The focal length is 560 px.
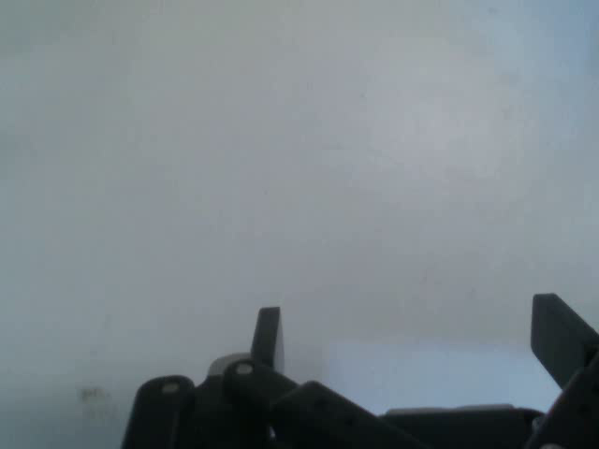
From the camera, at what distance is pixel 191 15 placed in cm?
36.8

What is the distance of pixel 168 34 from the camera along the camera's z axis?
366 millimetres
